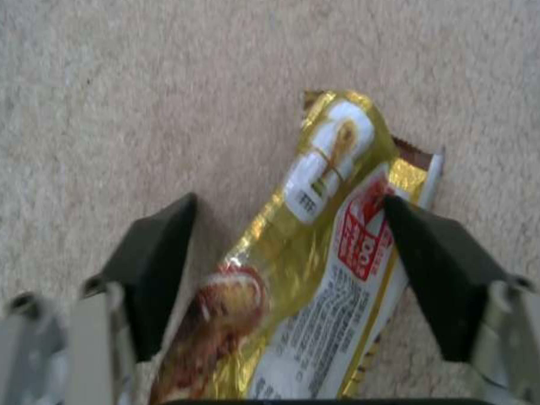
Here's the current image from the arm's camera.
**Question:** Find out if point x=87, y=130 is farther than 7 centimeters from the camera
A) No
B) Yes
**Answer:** B)

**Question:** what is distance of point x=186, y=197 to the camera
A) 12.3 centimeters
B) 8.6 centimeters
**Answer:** A)

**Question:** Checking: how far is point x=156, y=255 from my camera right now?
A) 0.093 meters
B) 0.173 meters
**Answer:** A)

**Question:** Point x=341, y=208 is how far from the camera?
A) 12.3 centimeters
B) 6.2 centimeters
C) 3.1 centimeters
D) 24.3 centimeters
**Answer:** A)

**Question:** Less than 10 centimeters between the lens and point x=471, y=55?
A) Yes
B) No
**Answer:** B)

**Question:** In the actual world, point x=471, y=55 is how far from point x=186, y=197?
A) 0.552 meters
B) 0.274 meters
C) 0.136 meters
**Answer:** C)

